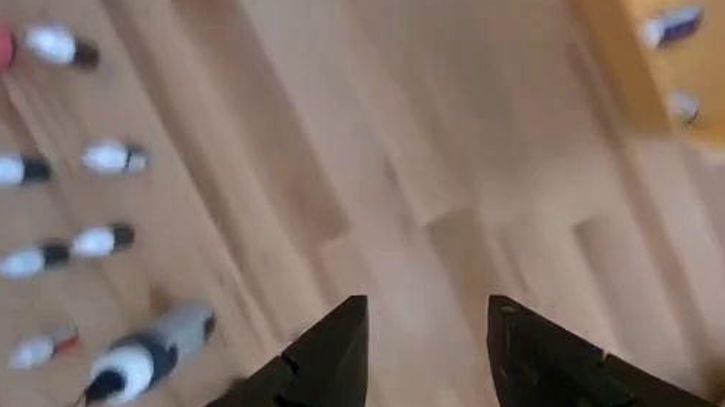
- what correction lines the end effector up with the small bottle @ (145, 354)? horizontal and vertical
- 14.5 cm to the left and 9.7 cm down should do it.
- To center the gripper on the tiny white-capped bottle @ (113, 158), go left or right?
- Left, as far as I can tell.
